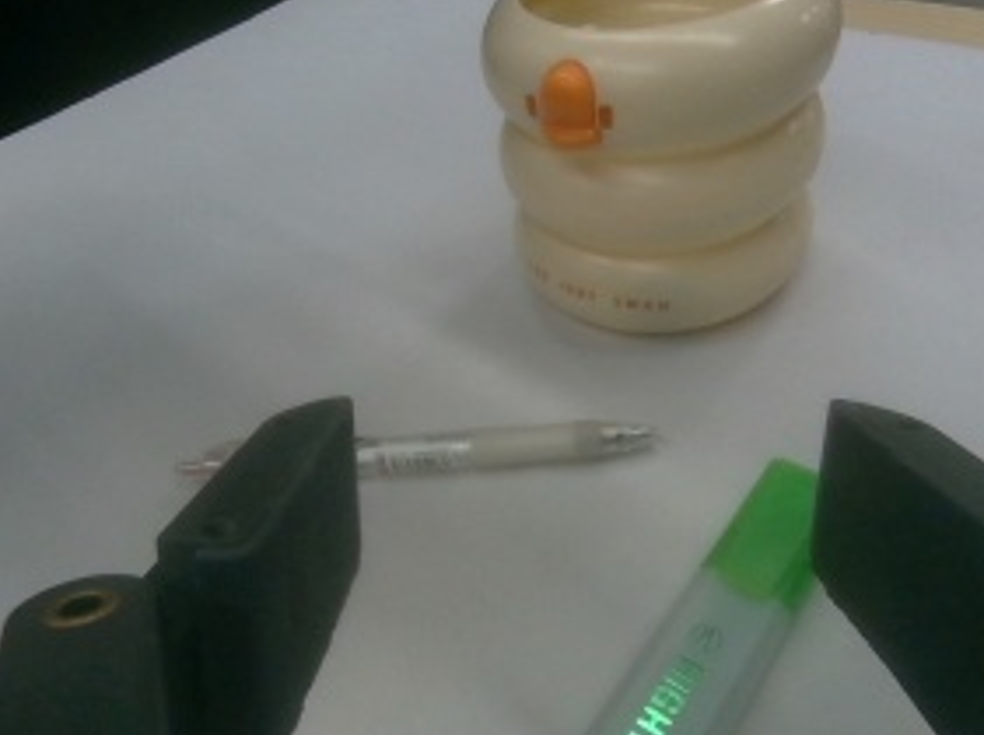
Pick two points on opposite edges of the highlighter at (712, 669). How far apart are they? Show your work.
True size ≈ 2.4 cm
Edge pixels: (657, 631), (752, 696)
Apparent size = √((752 − 657)² + (696 − 631)²) = 115 px
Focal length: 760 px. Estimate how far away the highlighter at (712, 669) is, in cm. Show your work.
Depth = focal length × true size ÷ apparent size = 760 × 2.4 ÷ 115 = 15.9 cm
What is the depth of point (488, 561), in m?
0.206
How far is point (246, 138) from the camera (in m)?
0.405
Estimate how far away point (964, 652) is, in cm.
7.3
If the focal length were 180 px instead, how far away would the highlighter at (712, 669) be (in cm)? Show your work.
Depth = focal length × true size ÷ apparent size = 180 × 2.4 ÷ 115 = 3.8 cm
